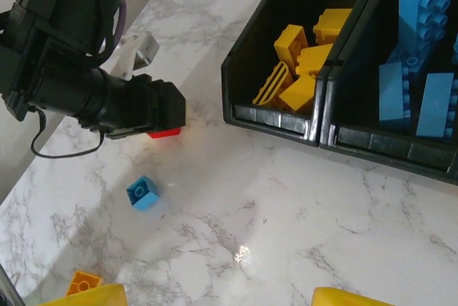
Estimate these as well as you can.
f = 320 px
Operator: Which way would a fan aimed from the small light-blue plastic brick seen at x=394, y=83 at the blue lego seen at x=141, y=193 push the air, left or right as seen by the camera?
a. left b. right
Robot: a
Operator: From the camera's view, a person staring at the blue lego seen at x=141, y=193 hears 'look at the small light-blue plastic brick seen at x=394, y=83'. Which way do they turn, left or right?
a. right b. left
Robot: a
